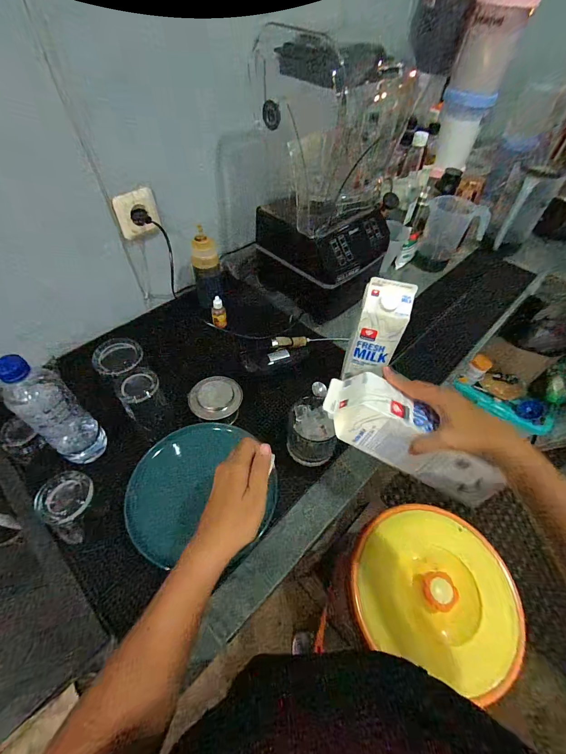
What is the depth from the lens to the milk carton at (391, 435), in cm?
41.3
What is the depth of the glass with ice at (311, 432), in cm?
53.5
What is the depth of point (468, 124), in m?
0.876
